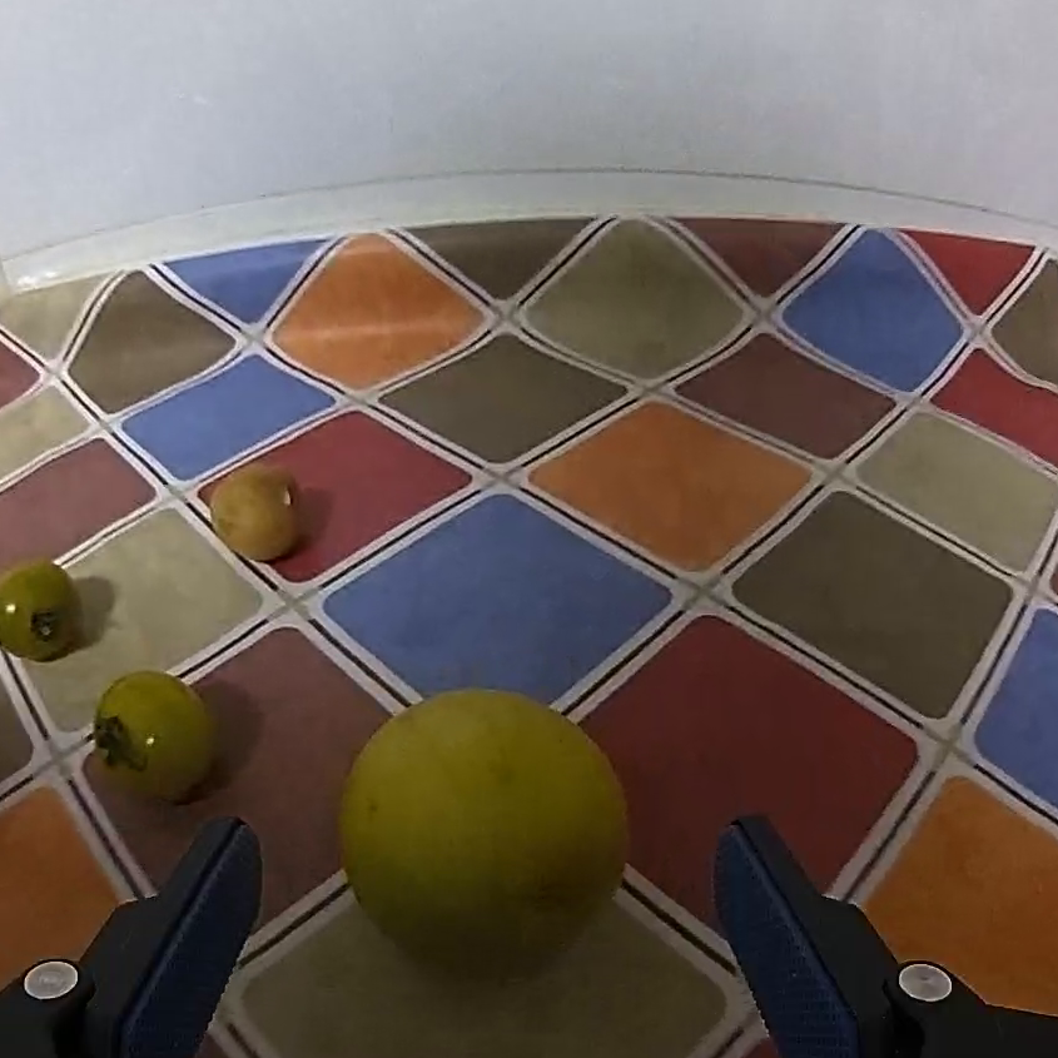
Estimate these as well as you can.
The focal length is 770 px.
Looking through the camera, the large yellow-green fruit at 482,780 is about 4 inches away.
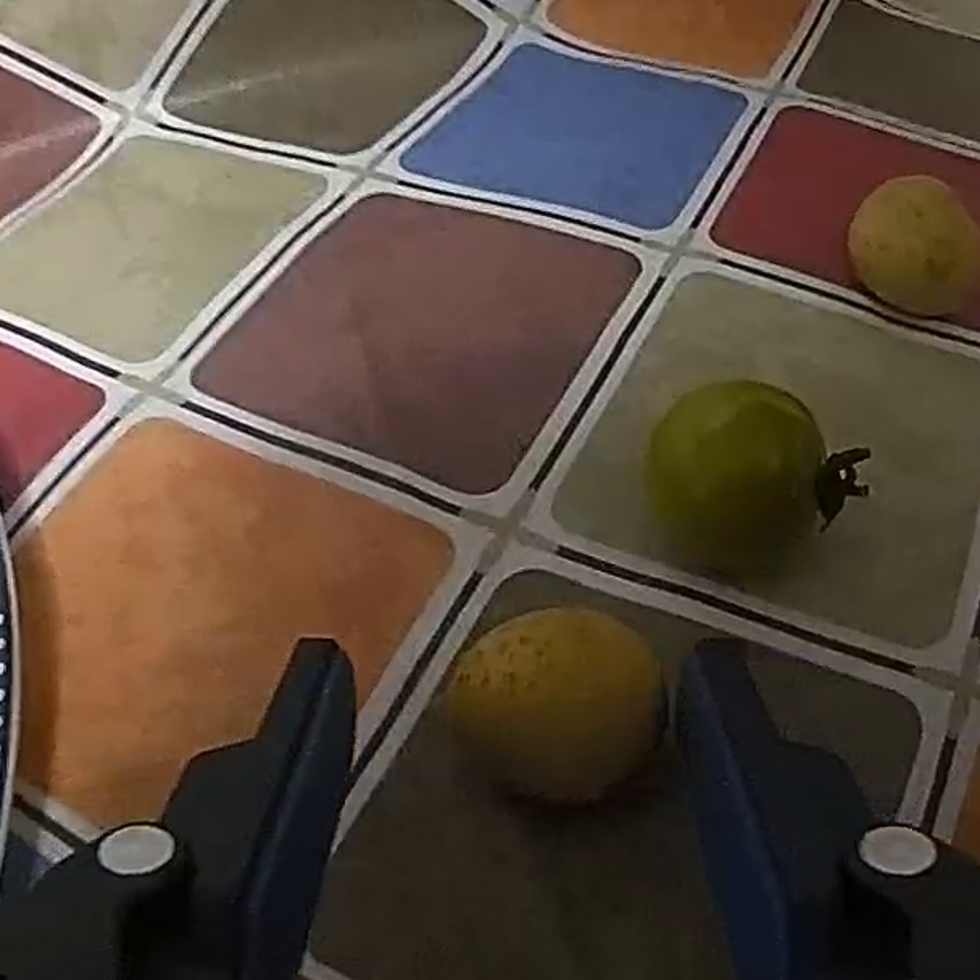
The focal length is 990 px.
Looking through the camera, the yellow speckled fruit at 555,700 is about 5 inches away.
